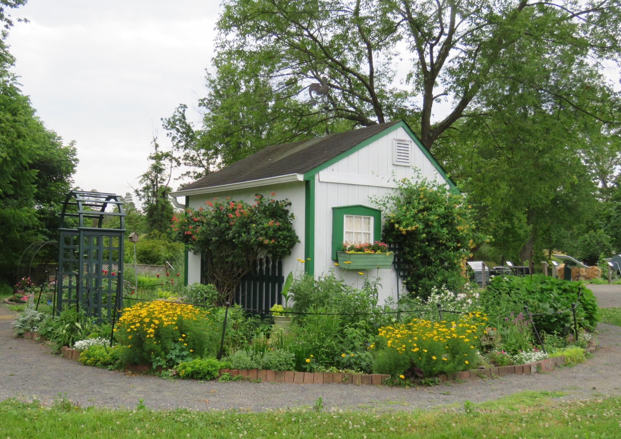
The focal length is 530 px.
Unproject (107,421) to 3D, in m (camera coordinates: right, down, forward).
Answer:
(-1.89, 1.88, 4.91)

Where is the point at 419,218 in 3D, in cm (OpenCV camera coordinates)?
(217, -3, 1045)

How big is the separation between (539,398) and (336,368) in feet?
8.33

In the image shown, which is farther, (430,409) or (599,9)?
(599,9)

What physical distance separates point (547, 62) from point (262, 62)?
30.1ft

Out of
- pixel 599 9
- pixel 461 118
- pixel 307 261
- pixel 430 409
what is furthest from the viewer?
pixel 461 118

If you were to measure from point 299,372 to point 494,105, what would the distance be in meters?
12.4

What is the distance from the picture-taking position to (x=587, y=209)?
108 feet

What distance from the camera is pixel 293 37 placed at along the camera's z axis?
17984 millimetres

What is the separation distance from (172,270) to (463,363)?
16.0 metres

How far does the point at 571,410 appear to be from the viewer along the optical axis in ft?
18.0

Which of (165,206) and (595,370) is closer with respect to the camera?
(595,370)

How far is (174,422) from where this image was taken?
495 centimetres

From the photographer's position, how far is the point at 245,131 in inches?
783

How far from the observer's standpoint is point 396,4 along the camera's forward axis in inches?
682

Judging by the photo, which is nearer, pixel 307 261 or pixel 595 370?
pixel 595 370

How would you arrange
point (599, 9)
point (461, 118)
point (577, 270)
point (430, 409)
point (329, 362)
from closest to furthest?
point (430, 409), point (329, 362), point (599, 9), point (461, 118), point (577, 270)

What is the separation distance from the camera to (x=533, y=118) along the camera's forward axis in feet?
53.5

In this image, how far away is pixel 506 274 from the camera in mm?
18609

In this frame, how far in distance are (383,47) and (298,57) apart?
325 centimetres

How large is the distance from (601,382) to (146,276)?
62.6 ft

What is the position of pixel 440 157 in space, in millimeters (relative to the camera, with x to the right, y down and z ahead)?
(5145, -2467, 20828)

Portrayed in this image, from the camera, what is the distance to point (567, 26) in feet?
52.7
